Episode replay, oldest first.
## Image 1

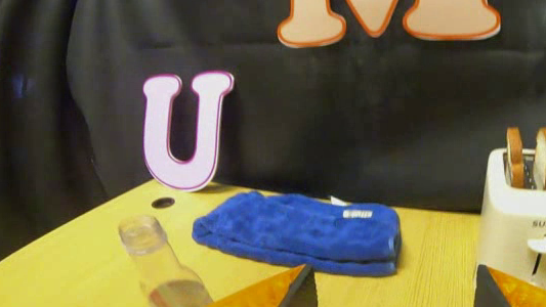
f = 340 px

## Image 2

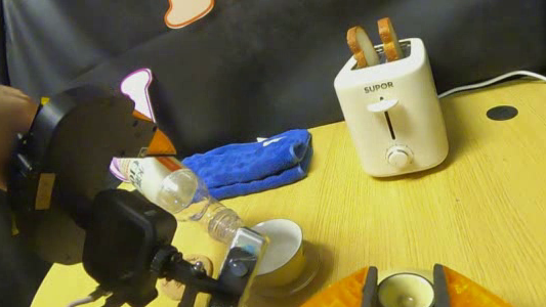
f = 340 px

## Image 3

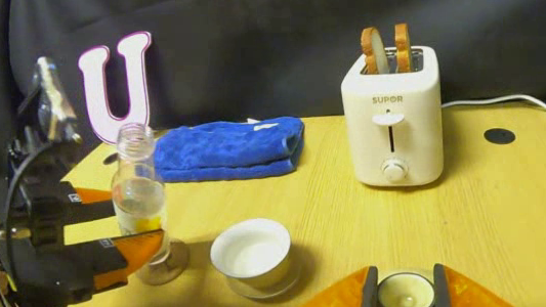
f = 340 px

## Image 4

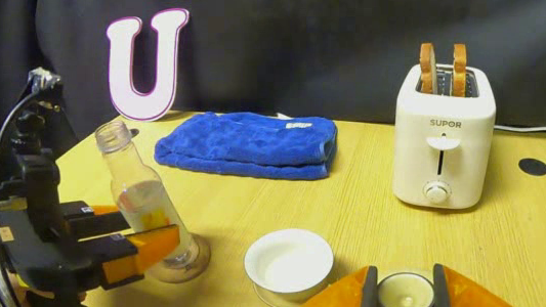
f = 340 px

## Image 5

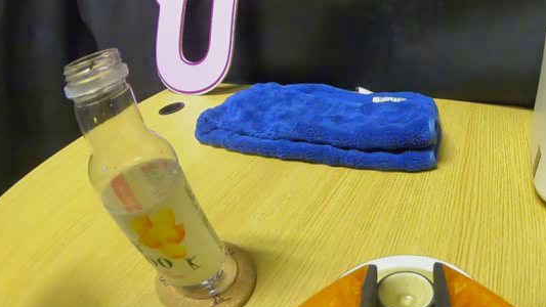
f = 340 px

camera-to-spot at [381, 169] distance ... 0.351 m.
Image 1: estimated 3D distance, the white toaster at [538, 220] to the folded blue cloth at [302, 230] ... 0.352 m.
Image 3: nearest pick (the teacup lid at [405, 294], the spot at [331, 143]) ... The teacup lid at [405, 294].
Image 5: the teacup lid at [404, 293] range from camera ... 0.123 m.
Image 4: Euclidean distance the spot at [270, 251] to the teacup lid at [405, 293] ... 0.229 m.
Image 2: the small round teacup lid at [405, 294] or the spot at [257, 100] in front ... The small round teacup lid at [405, 294].
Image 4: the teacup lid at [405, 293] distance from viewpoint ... 0.123 m.
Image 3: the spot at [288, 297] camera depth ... 0.319 m.
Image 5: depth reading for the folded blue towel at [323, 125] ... 0.407 m.
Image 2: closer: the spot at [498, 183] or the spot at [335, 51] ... The spot at [498, 183].
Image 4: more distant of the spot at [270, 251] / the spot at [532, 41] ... The spot at [532, 41].
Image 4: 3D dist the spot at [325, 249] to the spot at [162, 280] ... 0.222 m.
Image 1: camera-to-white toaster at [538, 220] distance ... 0.228 m.
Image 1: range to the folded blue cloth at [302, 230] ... 0.513 m.
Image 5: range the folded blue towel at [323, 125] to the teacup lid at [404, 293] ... 0.305 m.
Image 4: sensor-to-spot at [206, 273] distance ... 0.382 m.
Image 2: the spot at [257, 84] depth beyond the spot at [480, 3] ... 0.285 m.
